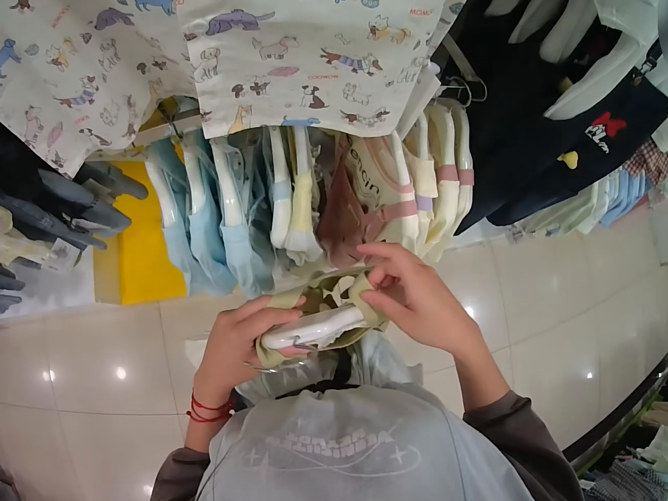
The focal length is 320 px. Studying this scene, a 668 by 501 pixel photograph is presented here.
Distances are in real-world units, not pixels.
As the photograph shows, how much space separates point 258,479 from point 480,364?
23.1cm

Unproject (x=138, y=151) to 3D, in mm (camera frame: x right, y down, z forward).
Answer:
(-282, -153, 384)

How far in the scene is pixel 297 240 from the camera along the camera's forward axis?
0.48m

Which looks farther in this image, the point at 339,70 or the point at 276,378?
the point at 276,378

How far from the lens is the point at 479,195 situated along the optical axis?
564 millimetres

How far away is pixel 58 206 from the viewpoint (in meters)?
0.43

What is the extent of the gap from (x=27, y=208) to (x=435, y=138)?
2.384 feet

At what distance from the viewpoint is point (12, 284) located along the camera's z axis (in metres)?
0.62

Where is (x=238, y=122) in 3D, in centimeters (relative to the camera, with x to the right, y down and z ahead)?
(-7.3, -10.4, 22.9)

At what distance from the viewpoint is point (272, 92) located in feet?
0.69

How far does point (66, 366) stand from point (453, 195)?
5.812 ft

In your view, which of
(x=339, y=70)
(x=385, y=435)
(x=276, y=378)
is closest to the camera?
(x=339, y=70)

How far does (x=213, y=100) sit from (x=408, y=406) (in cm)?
29.3

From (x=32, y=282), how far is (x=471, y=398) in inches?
58.80

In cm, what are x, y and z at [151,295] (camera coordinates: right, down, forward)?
(-80.0, 19.6, 121.3)

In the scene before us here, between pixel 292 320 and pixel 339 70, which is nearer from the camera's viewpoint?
pixel 339 70

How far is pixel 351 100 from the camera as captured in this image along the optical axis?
8.73 inches

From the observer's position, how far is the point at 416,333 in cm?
27.9

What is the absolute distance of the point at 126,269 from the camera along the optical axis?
3.785ft

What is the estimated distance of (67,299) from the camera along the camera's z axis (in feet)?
3.07

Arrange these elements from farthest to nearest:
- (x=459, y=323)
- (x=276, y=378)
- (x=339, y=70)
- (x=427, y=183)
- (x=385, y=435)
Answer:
1. (x=427, y=183)
2. (x=276, y=378)
3. (x=459, y=323)
4. (x=385, y=435)
5. (x=339, y=70)

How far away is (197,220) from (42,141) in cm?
33.3

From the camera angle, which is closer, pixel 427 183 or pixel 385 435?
pixel 385 435
